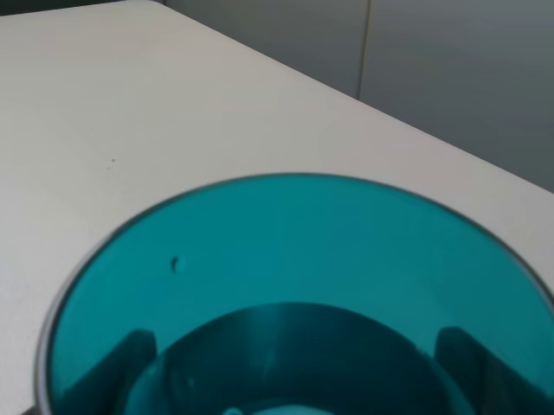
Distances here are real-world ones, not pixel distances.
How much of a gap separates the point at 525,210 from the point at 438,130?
0.194 meters

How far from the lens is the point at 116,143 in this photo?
0.947 feet

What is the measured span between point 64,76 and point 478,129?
0.304m

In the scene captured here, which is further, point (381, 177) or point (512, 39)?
point (512, 39)

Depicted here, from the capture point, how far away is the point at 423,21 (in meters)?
0.402

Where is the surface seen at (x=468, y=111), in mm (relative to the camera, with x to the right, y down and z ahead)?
(146, -75, 409)

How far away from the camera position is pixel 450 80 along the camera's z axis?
408 mm

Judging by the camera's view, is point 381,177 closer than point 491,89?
Yes

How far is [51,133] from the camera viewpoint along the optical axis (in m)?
0.295

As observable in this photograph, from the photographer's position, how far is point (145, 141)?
29.1cm

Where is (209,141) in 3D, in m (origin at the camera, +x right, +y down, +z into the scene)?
(-0.039, -0.038, 0.295)

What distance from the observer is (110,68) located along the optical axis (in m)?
0.372

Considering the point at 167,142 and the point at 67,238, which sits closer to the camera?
the point at 67,238

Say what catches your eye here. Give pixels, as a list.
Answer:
- cup (286,260)

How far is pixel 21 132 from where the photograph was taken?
0.967ft

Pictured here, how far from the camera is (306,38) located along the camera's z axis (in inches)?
19.58

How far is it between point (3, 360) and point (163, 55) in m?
0.274

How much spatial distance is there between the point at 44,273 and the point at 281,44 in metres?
0.384
